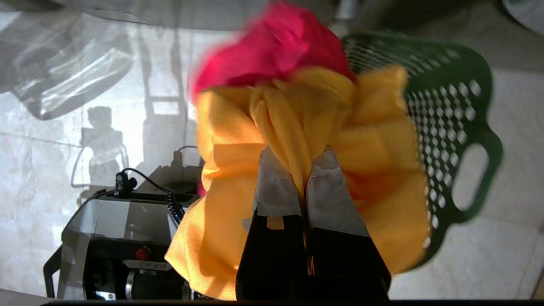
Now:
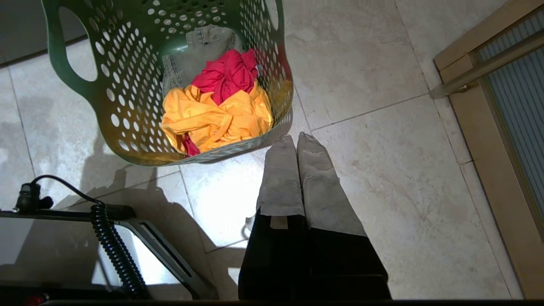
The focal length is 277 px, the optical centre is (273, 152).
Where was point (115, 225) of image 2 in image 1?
[183, 207]
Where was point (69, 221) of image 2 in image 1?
[152, 204]
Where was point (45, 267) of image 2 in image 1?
[143, 232]
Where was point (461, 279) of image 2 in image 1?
[472, 233]
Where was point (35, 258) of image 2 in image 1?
[135, 226]
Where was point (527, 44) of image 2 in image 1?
out of view
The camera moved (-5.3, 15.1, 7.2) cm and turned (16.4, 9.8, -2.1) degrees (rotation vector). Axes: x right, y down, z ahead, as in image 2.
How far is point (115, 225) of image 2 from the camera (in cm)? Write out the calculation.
In image 1: (183, 207)
Lens distortion: small
Without the rotation = (183, 207) rotated by (-16.4, -9.8, 2.1) degrees = (109, 301)
Disparity in y = 301 - 225 = 76 px
Pixels from centre = 301 - 152 = 149 px
Depth = (focal length · move down - pixels from centre · move ahead) / disparity = (277 · 15.1 - 149 · 7.2) / 76 = (4182.7 - 1072.8) / 76 = 3109.9 / 76 = 40.9 cm
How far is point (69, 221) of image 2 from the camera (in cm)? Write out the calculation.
In image 1: (152, 204)
Lens distortion: small
Without the rotation = (152, 204) rotated by (-16.4, -9.8, 2.1) degrees = (69, 298)
Disparity in y = 298 - 221 = 77 px
Pixels from centre = 298 - 152 = 146 px
Depth = (focal length · move down - pixels from centre · move ahead) / disparity = (277 · 15.1 - 146 · 7.2) / 77 = (4182.7 - 1051.2) / 77 = 3131.5 / 77 = 40.7 cm
